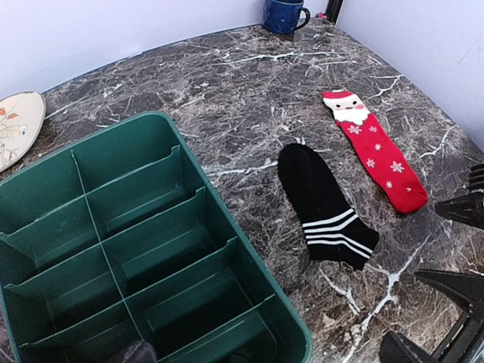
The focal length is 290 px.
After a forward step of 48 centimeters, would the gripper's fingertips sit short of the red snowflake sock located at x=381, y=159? No.
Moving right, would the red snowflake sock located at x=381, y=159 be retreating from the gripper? Yes.
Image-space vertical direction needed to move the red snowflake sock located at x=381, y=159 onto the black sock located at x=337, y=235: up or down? Down.
